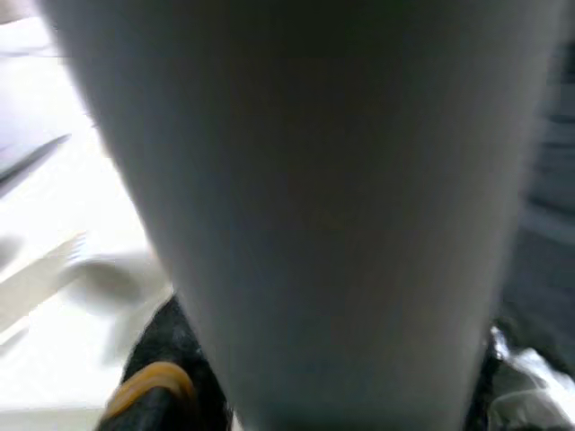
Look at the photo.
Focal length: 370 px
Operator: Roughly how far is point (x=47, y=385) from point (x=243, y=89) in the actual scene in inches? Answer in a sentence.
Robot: Going straight from point (x=47, y=385) to point (x=243, y=89) covers 9.5 in.
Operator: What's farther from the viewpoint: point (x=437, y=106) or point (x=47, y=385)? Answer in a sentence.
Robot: Ranking point (x=437, y=106) and point (x=47, y=385) by depth, the farther comes out as point (x=47, y=385).
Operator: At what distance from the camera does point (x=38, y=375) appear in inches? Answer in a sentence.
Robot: From where the picture was taken, point (x=38, y=375) is about 8.5 in away.
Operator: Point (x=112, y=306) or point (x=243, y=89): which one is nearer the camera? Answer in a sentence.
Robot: The nearer to the camera, of point (x=112, y=306) and point (x=243, y=89), is point (x=243, y=89).
